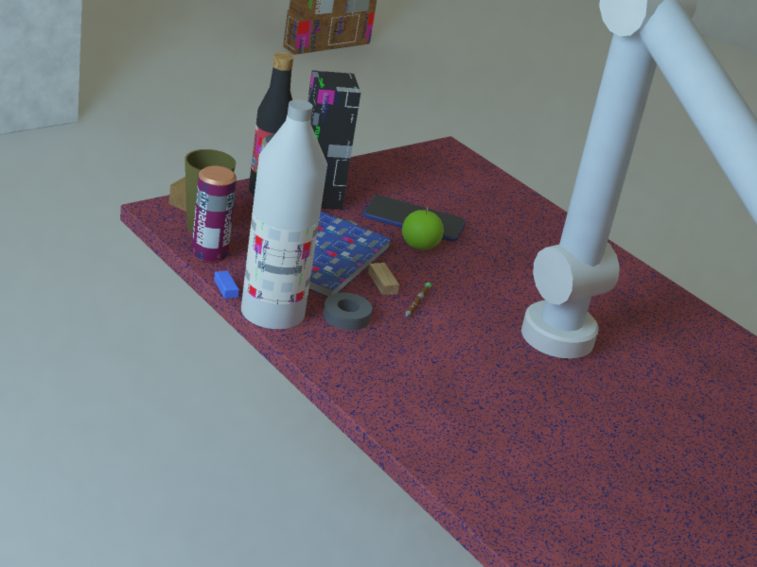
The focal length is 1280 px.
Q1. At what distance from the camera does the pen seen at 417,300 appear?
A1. about 1.82 metres

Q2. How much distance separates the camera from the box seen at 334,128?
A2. about 1.95 metres

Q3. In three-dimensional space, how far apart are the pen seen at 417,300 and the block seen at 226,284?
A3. about 0.27 metres

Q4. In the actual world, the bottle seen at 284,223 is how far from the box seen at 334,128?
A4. about 0.36 metres

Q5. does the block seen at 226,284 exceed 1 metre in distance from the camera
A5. yes

